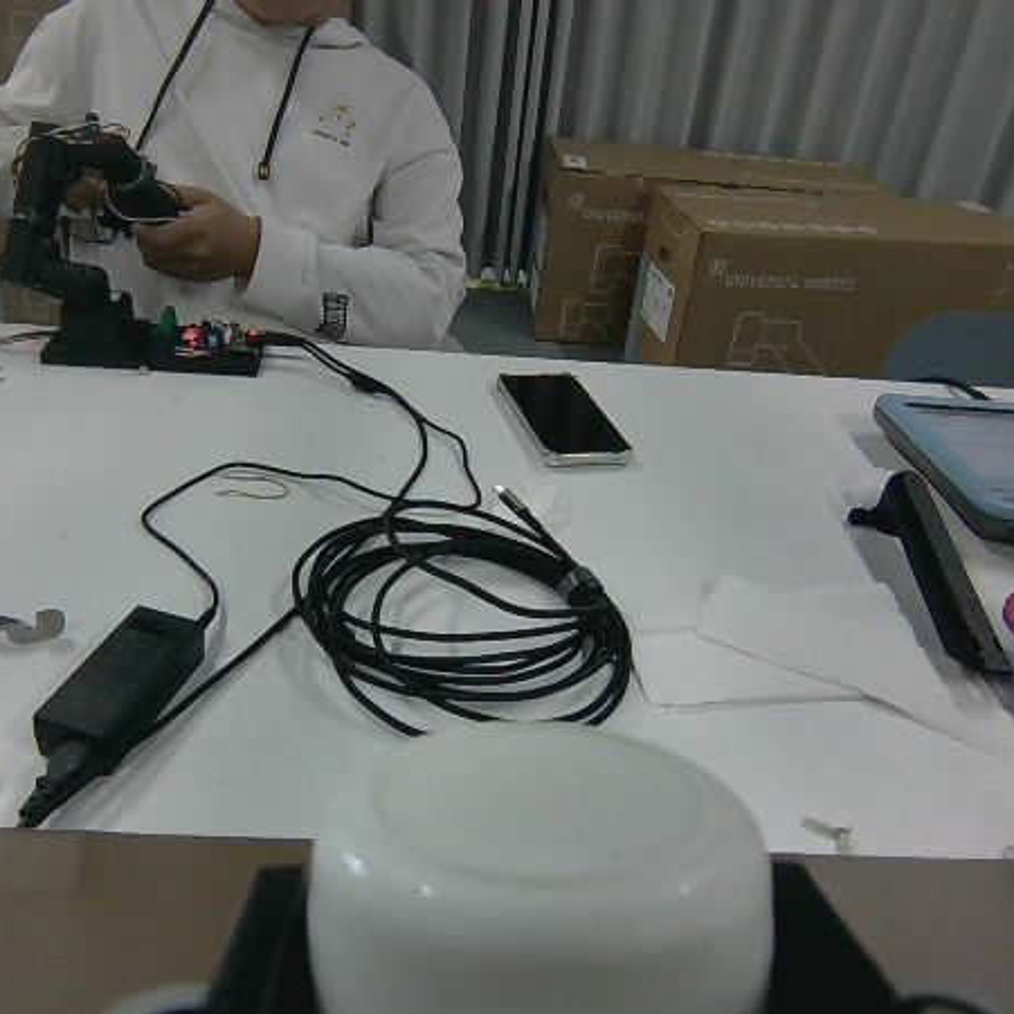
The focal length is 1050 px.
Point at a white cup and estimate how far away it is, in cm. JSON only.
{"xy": [542, 898], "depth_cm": 11.1}
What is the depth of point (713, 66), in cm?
301.9
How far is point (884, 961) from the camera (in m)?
0.416
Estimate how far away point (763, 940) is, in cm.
12.2
